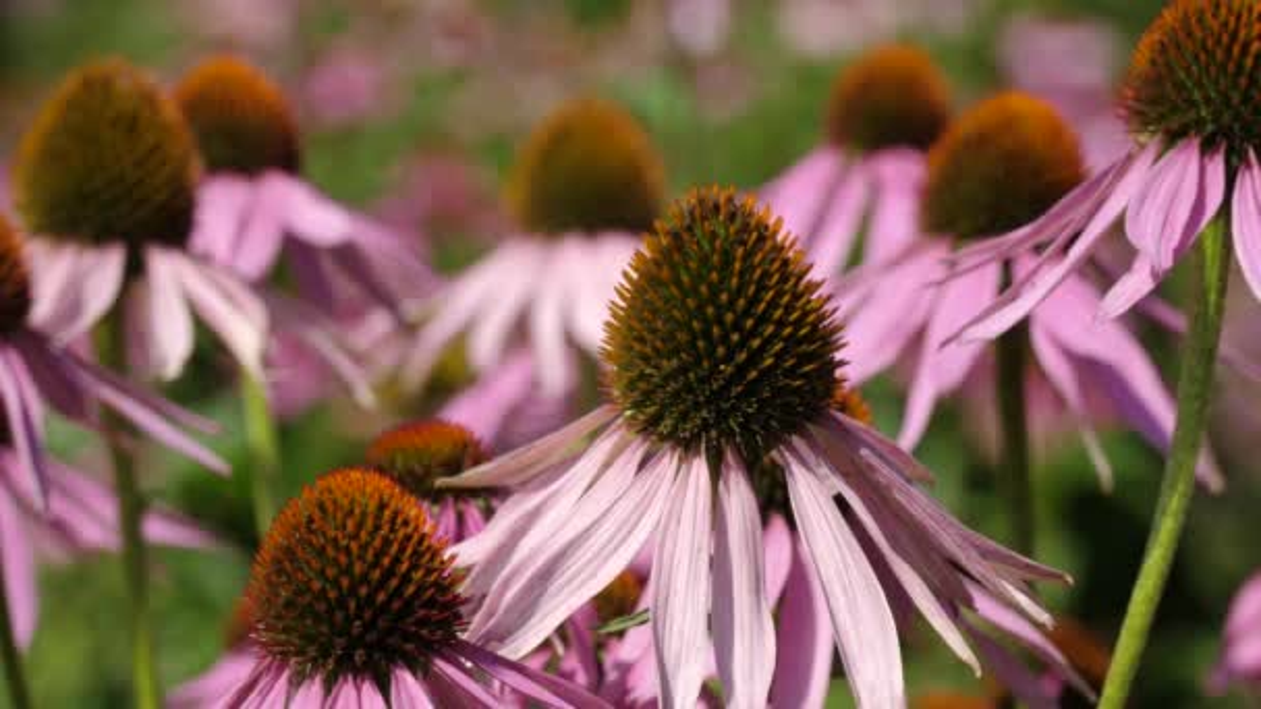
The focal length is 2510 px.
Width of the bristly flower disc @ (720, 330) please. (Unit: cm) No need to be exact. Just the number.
3
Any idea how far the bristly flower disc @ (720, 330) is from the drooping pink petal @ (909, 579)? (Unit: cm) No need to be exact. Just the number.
4
